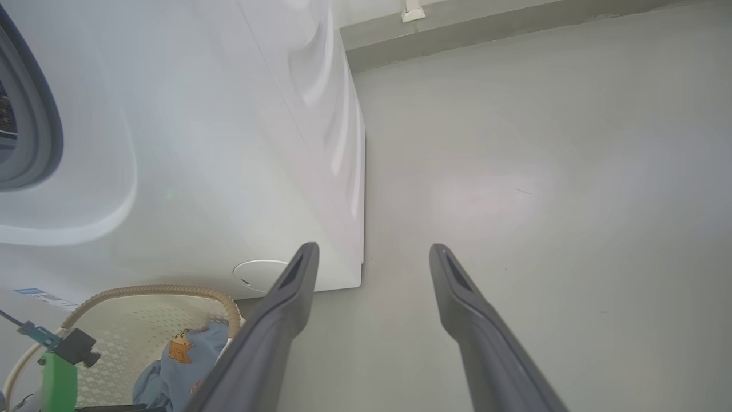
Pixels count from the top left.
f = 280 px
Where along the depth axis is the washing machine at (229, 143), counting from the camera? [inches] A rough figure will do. about 8in
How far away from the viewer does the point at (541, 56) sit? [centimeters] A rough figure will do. about 65cm
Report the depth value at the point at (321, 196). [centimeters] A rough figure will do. about 30cm
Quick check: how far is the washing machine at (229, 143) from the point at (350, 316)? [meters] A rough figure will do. about 0.30m
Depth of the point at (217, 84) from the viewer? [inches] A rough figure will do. about 6in
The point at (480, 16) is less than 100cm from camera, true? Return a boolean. true
